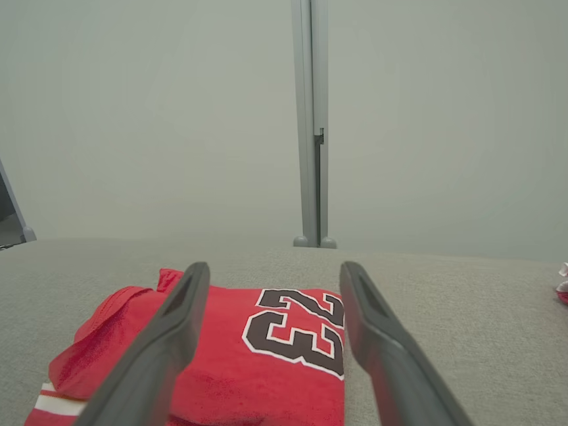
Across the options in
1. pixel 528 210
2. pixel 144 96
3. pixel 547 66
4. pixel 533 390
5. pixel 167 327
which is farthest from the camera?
pixel 144 96

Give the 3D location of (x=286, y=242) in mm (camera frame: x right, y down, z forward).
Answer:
(5, 80, 857)

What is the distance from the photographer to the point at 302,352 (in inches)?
8.42

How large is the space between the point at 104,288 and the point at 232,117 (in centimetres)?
52.1

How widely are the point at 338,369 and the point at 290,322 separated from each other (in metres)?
0.05

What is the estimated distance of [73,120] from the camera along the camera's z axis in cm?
89.7

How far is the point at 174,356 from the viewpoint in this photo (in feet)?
0.24

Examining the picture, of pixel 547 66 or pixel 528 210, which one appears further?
pixel 528 210

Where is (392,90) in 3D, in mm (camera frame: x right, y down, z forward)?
(214, -241, 676)

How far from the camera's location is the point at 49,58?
849 mm

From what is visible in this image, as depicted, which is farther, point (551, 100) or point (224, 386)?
point (551, 100)

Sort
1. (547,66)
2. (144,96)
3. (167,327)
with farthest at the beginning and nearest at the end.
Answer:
(144,96) → (547,66) → (167,327)

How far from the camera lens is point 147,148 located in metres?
0.87

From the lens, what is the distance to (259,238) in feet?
2.81

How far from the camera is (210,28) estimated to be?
0.73 m

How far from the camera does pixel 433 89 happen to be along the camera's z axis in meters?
0.66

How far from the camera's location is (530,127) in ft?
2.07

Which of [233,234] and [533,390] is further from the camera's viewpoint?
[233,234]

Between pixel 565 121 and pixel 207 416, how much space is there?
2.489 ft

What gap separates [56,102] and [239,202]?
590 millimetres

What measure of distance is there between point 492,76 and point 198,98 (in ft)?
1.99

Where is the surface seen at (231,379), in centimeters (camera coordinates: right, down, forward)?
(-3.2, 10.2, 19.0)

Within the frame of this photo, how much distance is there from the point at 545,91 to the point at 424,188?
26.0cm
